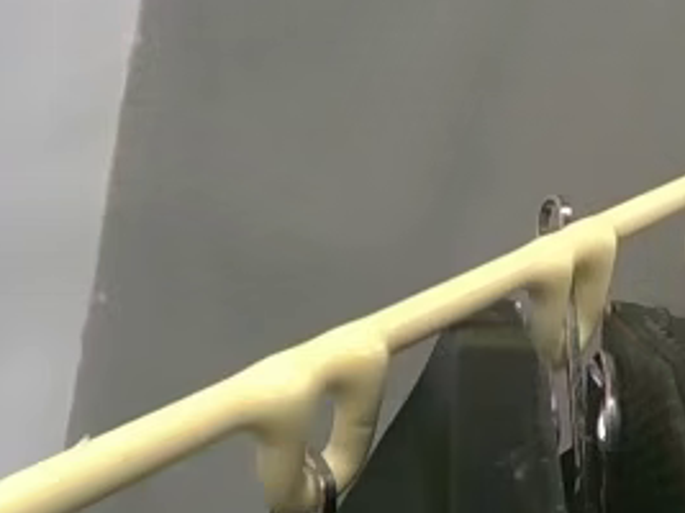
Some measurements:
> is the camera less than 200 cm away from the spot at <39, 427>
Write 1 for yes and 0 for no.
1
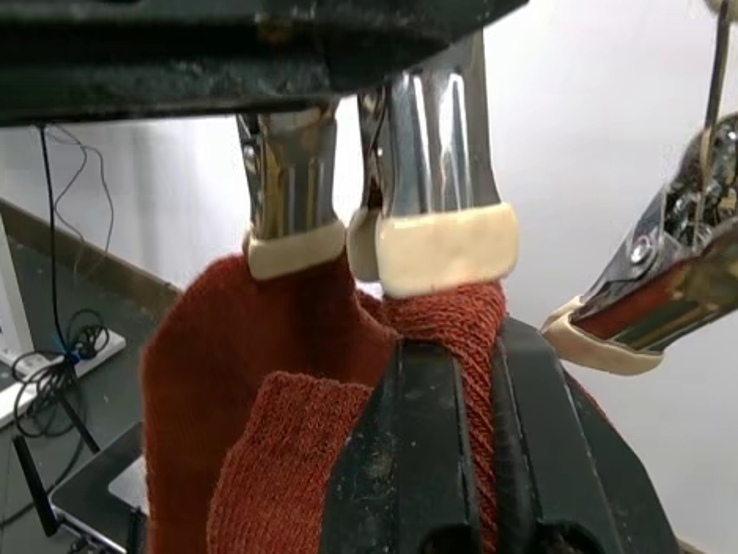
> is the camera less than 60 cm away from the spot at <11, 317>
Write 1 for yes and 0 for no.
0
